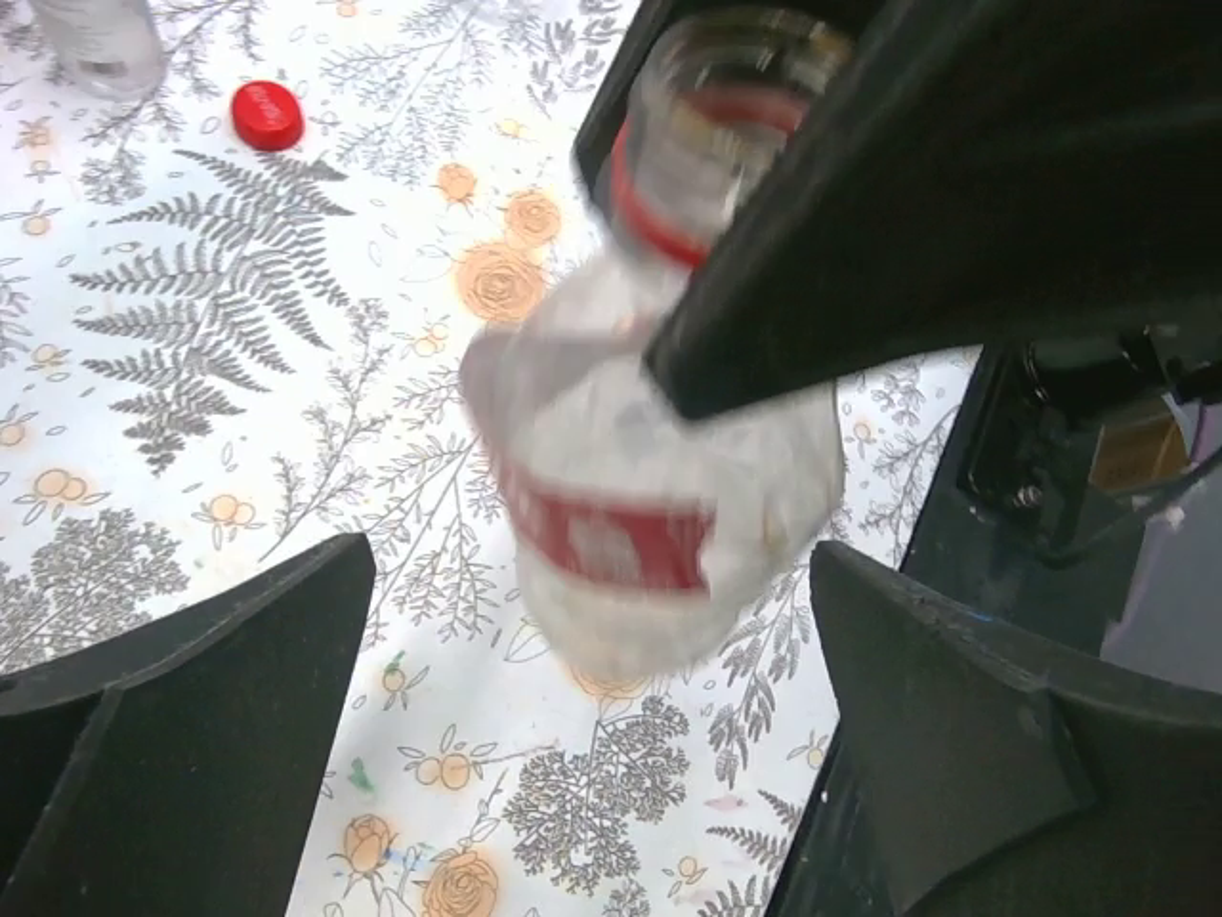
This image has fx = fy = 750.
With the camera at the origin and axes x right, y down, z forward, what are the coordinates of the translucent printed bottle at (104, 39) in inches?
-7.6, -6.6, 11.4

